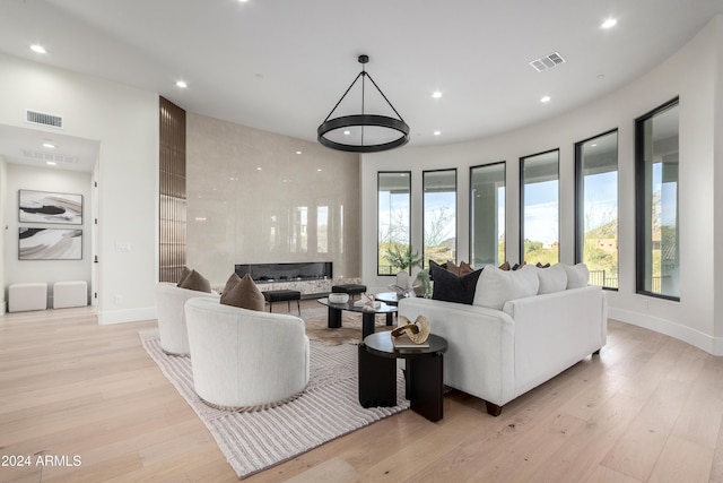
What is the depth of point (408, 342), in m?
2.273
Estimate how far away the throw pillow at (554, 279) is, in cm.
294.0
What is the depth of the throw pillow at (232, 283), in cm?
278.7
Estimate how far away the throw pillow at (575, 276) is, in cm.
328.5
